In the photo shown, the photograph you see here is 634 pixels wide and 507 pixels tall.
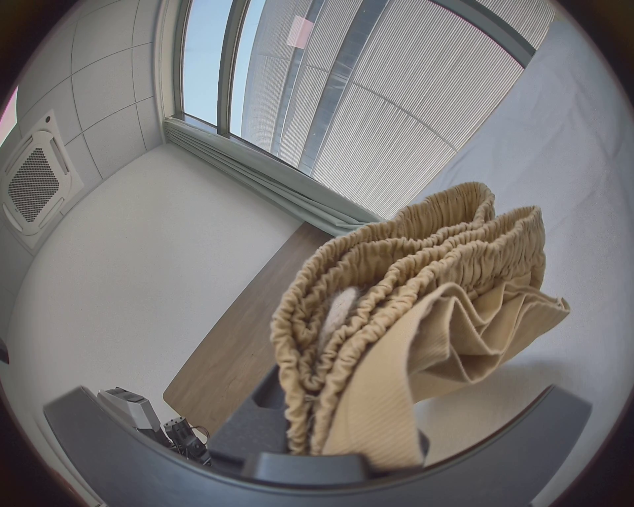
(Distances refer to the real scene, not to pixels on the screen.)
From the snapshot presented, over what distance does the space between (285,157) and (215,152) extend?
67.0 centimetres

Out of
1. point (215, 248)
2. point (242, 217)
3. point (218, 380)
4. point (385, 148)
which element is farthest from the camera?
point (242, 217)

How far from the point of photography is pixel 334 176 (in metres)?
1.099

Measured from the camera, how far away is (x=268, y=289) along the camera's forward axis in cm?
98.8

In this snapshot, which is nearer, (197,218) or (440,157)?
(440,157)

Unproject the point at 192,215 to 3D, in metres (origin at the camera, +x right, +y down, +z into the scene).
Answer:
(-0.949, -0.303, 1.122)

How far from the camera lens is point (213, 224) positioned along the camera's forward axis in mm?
1131

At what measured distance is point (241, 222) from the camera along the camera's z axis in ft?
3.958

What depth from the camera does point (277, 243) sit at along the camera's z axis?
47.15 inches

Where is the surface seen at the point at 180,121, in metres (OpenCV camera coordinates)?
(-1.402, -1.370, 1.188)

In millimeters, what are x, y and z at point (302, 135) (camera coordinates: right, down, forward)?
(-92, -799, 1009)

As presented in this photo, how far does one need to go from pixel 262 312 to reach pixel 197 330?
1.239ft

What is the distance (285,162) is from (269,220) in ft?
1.517

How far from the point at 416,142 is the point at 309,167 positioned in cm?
70.6

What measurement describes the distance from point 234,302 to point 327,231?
0.749 meters

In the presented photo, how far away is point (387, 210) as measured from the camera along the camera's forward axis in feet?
3.518

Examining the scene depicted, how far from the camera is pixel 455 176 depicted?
19.25 inches

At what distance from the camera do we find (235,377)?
2.271 feet

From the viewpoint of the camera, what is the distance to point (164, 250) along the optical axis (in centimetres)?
92.7

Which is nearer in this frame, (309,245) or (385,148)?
(385,148)

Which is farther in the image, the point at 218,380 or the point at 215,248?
the point at 215,248

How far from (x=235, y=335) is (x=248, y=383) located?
0.256 metres

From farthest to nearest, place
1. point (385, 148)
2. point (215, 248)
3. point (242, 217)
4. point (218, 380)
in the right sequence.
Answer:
1. point (242, 217)
2. point (215, 248)
3. point (385, 148)
4. point (218, 380)
